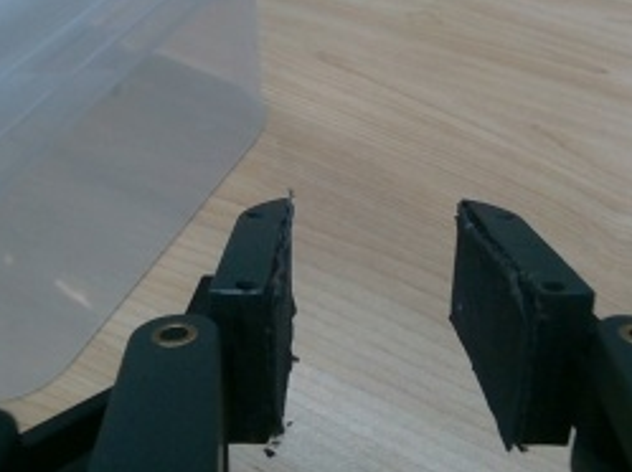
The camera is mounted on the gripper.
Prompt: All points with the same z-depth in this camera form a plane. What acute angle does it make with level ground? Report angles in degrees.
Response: 33

